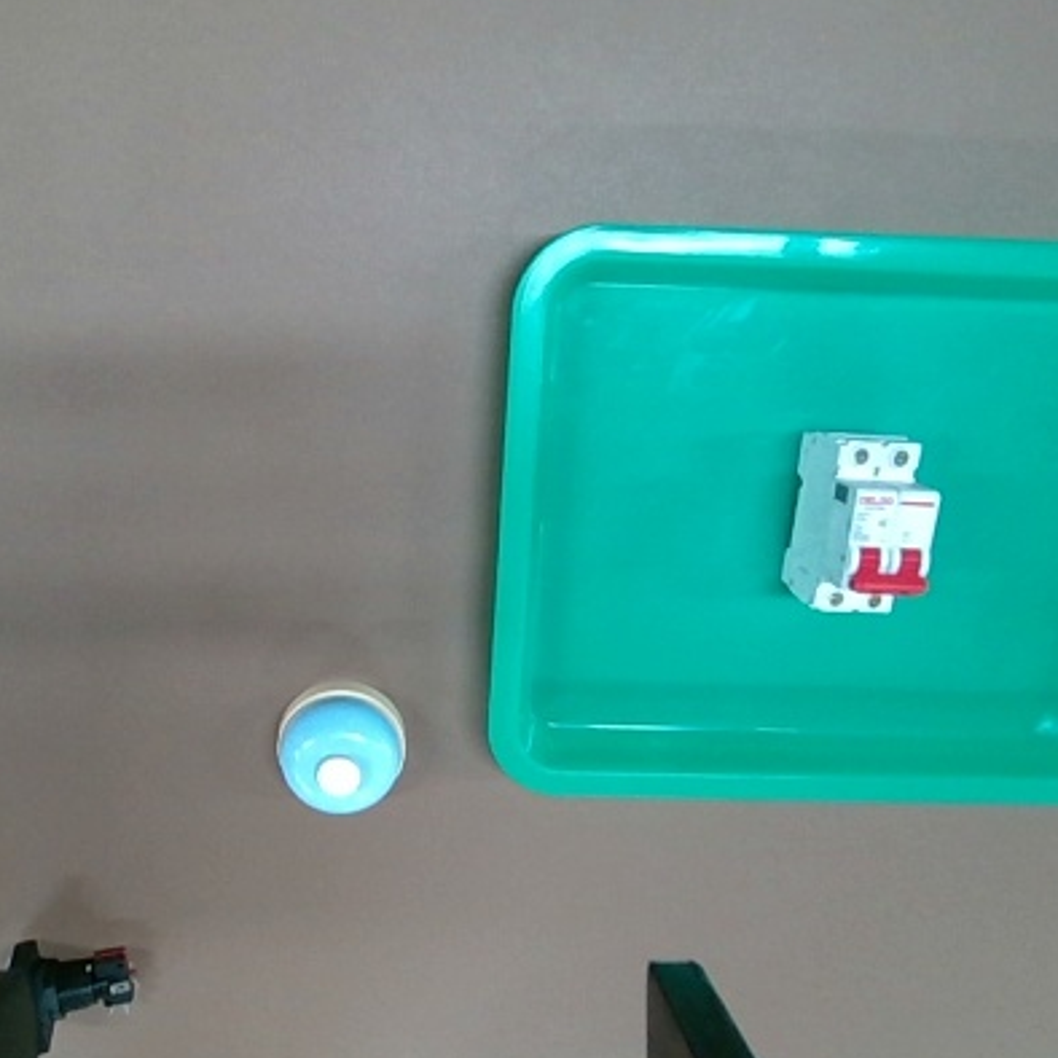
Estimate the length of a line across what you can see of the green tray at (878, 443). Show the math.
True size ≈ 26.7 cm
Endpoints: (865, 799), (886, 238)
Size in pixels = √((886 - 865)² + (799 - 238)²) = 561 px
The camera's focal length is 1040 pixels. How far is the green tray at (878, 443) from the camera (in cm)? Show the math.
Depth = focal length × true size / size in pixels = 1040 × 26.7 / 561 = 49.5 cm
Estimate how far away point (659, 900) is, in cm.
56.4
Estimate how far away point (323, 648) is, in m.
0.516
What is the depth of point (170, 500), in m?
0.492
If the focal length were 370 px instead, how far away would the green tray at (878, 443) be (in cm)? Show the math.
Depth = focal length × true size / size in pixels = 370 × 26.7 / 561 = 17.6 cm
